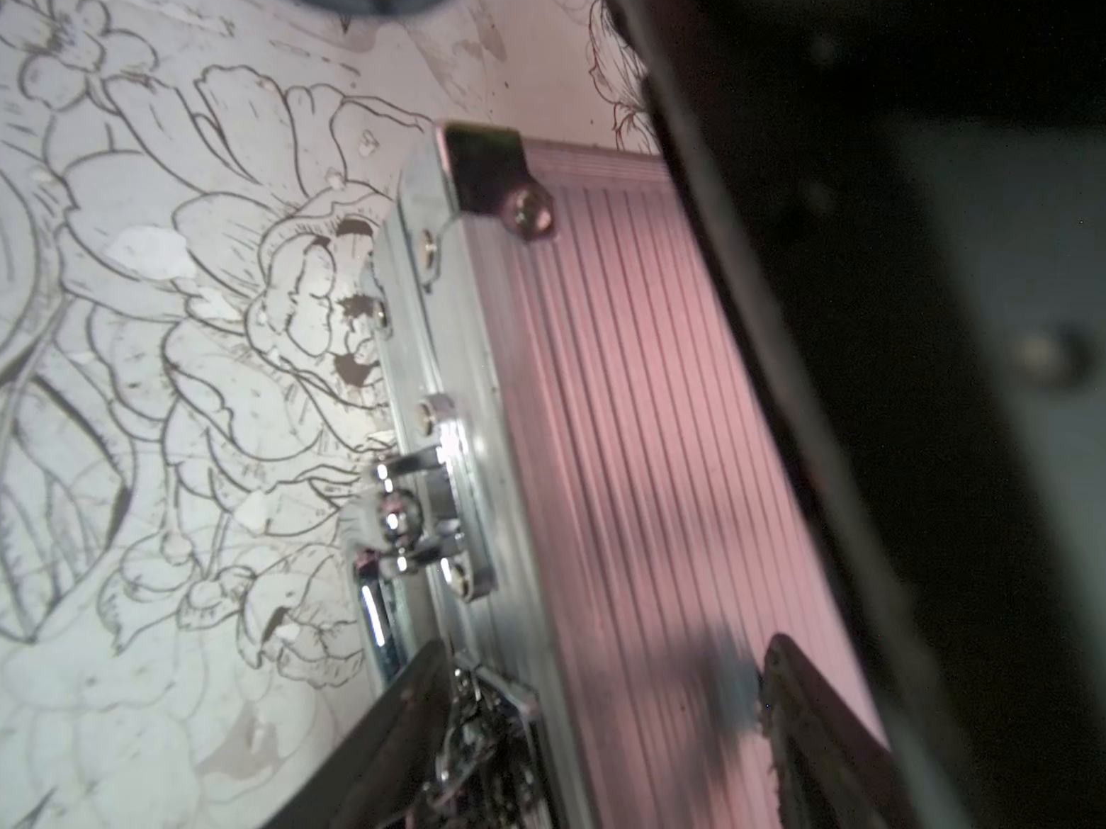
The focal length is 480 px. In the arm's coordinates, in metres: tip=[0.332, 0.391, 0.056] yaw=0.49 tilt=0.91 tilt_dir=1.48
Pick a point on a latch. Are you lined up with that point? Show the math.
Latch: pixel (488, 733)
Spot straight below the gripper: (608, 668)
Offset right in the image ≈ -0.025 m
Offset up in the image ≈ -0.007 m
Image right, in the arm's axes = (cos(yaw), sin(yaw)) = (cos(0.49), sin(0.49)) = (0.882, 0.471)
Image up, in the arm's axes = (-sin(yaw), cos(yaw)) = (-0.471, 0.882)
Move = offset right × image right + offset up × image up = -0.025 × (0.882, 0.471) + (-0.007) × (-0.471, 0.882) = (-0.019, -0.018) m
Target = tip + move = (0.332, 0.391) + (-0.019, -0.018) = (0.313, 0.373) m
Length of the move = √((-0.019)² + (-0.018)²) = 0.026 m
Lined up (within 0.02 m)? 0.026 ≥ 0.02, so no
